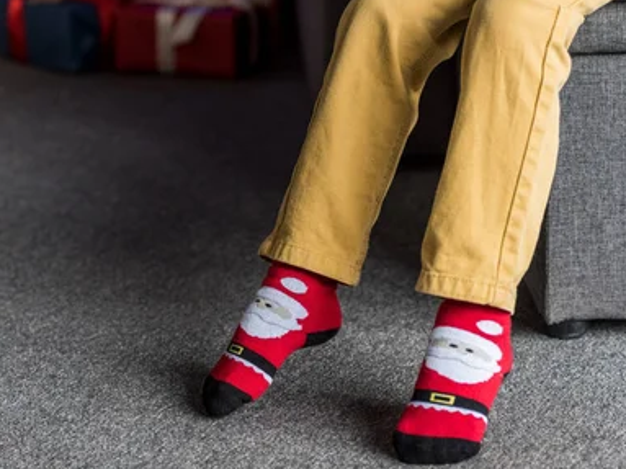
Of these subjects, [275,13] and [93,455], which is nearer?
[93,455]

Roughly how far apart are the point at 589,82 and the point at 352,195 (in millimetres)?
245

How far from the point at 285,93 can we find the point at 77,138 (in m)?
0.45

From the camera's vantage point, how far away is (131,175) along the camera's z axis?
1.78m

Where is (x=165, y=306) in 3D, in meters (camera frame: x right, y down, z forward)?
(-0.15, 0.08, 1.31)

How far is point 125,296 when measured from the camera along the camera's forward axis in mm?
1334

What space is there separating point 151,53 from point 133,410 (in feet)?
4.75

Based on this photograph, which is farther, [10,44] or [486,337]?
[10,44]

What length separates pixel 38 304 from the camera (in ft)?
4.32

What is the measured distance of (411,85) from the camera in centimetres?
111

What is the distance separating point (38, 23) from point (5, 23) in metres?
0.12

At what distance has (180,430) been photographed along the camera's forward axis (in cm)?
103

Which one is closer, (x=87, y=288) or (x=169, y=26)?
(x=87, y=288)

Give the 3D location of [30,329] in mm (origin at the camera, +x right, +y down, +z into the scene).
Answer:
(-284, 95, 1251)

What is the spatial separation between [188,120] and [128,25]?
1.35ft

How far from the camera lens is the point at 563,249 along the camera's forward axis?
1.17m

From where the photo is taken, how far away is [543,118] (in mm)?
1006

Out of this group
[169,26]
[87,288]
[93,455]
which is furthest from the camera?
[169,26]

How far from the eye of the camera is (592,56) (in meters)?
1.12

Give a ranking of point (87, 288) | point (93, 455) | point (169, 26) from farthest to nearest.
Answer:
point (169, 26)
point (87, 288)
point (93, 455)

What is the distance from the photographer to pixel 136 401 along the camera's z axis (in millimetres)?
1089

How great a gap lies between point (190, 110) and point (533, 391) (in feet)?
3.91

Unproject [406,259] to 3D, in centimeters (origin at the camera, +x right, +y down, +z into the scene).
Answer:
(11, 3, 143)
